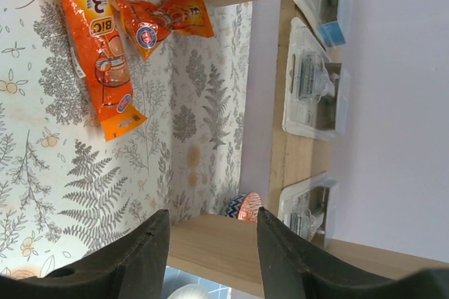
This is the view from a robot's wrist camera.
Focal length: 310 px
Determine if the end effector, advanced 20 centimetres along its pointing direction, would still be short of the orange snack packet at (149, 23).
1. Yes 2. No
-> 1.
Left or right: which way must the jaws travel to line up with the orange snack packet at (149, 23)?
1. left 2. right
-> 1.
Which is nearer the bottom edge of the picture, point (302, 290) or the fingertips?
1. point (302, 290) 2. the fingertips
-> 1.
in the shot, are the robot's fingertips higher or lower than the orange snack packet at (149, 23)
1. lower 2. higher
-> 1.
